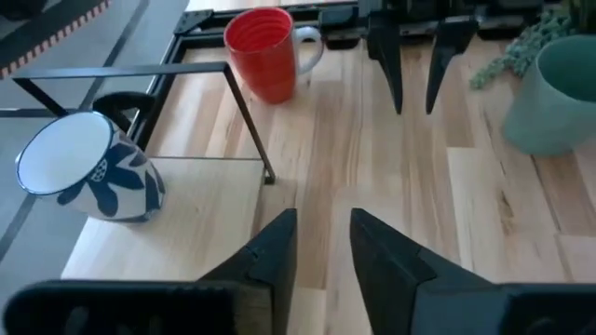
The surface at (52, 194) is 15 cm above the table.
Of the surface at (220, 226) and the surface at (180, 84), the surface at (220, 226) is higher.
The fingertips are 22 cm off the table.
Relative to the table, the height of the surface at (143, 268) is 4 cm.
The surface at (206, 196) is 4 cm above the table.
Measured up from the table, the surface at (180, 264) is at 4 cm.
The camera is 33 cm above the table.
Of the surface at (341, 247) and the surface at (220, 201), the surface at (341, 247) is lower.
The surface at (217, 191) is 4 cm above the table.
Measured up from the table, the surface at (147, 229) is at 4 cm.
